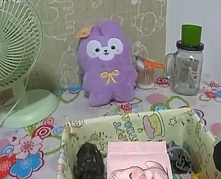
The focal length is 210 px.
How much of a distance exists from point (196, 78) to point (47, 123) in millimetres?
388

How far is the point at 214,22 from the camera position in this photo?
1.966 feet

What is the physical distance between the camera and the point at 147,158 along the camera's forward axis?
0.12 metres

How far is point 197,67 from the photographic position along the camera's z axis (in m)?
0.51

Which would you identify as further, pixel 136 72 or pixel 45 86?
pixel 45 86

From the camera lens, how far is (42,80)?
0.63 m

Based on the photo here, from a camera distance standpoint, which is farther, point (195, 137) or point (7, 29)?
point (7, 29)

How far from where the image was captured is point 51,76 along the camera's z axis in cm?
63.3

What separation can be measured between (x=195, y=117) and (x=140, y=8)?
39.9 centimetres

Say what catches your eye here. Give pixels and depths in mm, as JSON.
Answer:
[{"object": "cotton-swab jar", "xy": [145, 76], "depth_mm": 577}, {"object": "purple plush toy", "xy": [107, 64], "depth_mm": 510}, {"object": "pale patterned fabric basket", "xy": [69, 136], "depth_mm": 283}, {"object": "flowered table", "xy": [17, 163], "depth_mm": 366}]

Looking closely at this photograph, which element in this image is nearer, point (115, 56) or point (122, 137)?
point (122, 137)

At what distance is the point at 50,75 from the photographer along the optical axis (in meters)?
0.63

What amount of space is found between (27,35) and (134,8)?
12.56 inches

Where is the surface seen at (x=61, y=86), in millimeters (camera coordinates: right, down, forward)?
(-152, -12, 651)

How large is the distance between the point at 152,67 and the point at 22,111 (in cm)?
34.9

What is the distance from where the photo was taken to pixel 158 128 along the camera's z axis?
311 mm

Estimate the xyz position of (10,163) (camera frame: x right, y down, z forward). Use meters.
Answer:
(-0.203, 0.136, 0.366)

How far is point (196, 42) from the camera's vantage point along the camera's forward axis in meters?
0.49
